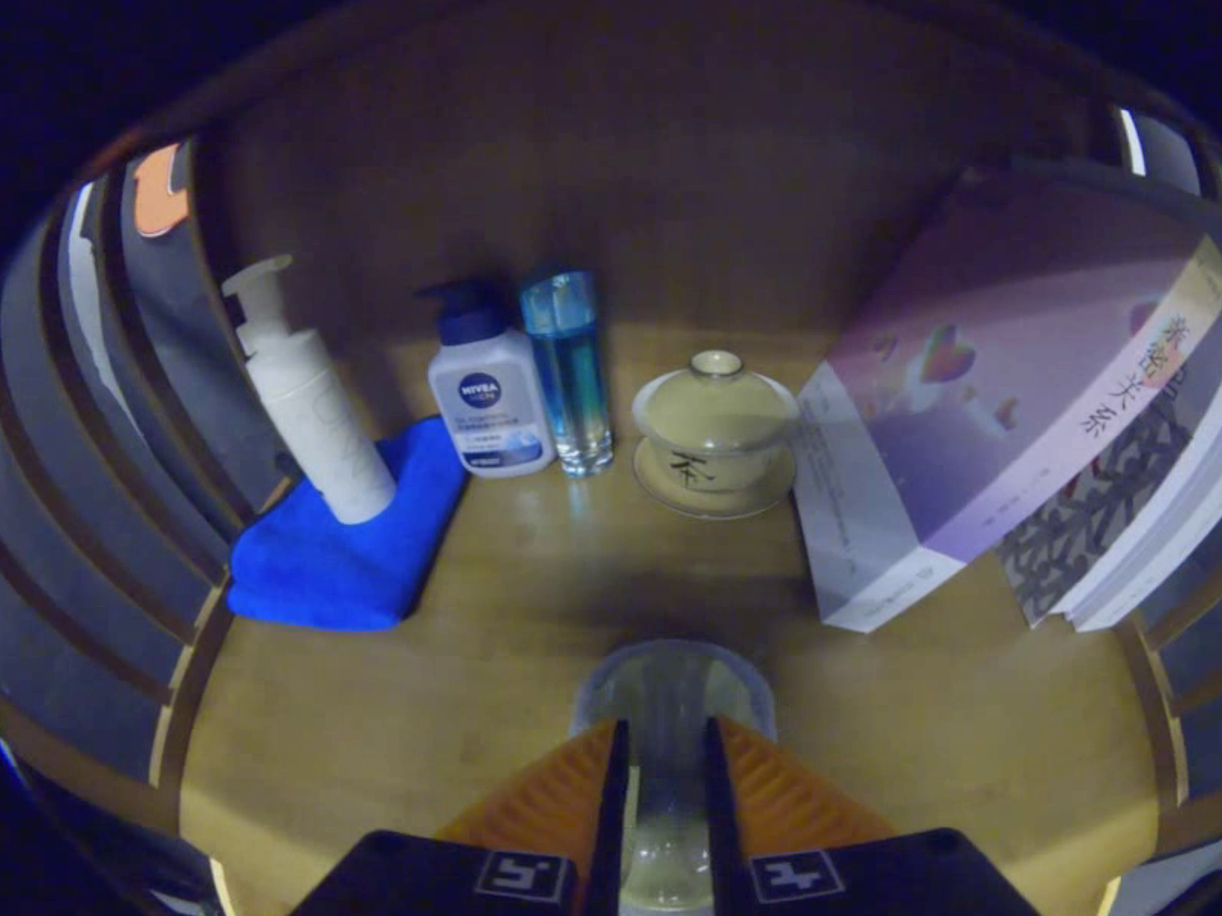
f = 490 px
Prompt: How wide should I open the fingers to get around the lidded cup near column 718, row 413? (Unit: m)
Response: Roughly 0.07 meters.

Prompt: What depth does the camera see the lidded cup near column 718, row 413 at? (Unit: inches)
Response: Roughly 9 inches.

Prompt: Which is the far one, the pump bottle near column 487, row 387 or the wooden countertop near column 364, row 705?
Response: The pump bottle.

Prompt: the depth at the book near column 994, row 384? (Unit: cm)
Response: Roughly 14 centimeters.

